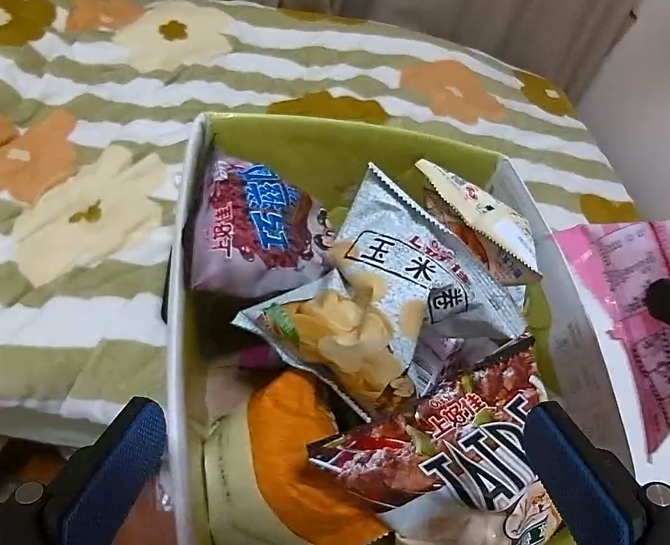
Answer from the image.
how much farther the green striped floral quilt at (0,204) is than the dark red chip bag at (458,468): 14 inches.
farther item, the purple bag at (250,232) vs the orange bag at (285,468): The purple bag.
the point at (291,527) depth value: 6 inches.
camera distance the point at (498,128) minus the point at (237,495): 29 inches.
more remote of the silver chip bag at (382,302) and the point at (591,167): The point at (591,167).
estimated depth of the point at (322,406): 8 inches.
